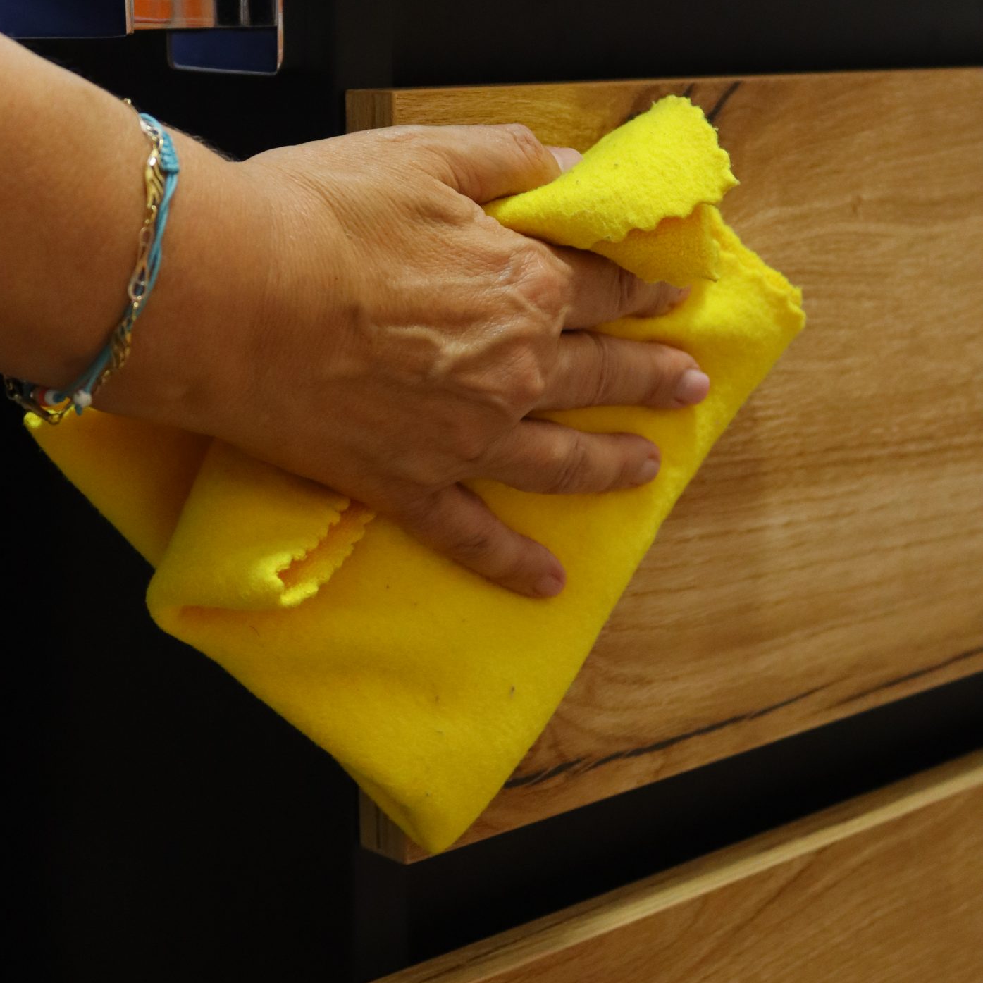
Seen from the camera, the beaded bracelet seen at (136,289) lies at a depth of 21.8 in.
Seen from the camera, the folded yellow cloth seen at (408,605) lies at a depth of 23.3 in.
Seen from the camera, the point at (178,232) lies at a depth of 21.9 in.
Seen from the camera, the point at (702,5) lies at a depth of 26.0 in.
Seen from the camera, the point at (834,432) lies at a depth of 26.8 in.
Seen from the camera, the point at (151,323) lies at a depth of 21.9 in.
